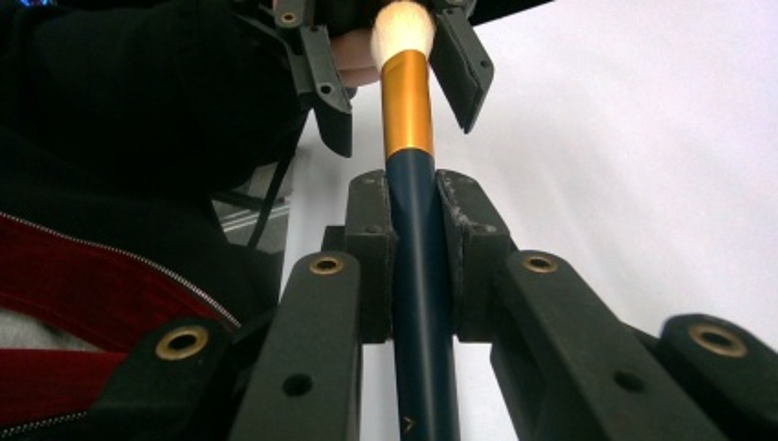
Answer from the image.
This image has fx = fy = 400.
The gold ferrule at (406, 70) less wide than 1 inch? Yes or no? yes
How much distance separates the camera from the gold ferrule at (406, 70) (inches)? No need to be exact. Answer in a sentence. The camera sees the gold ferrule at (406, 70) at a depth of 4 inches.
